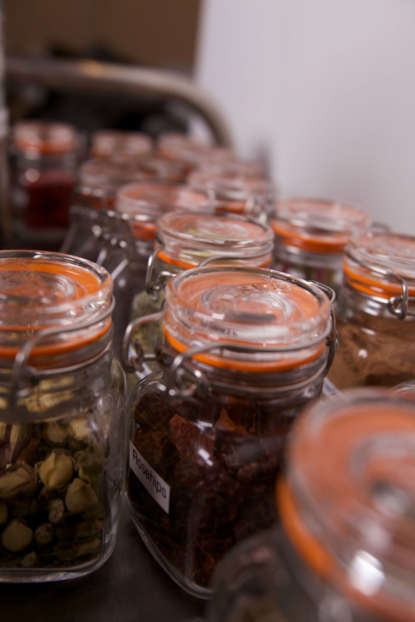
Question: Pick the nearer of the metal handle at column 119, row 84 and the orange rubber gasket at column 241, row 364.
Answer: The orange rubber gasket

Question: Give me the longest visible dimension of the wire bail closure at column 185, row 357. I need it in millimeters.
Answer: 75 millimeters

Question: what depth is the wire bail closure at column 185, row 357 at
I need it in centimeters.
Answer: 24.9 centimeters

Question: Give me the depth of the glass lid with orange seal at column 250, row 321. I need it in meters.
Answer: 0.259 meters

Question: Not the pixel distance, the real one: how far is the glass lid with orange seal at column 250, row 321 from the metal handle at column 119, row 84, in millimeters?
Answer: 523 millimeters

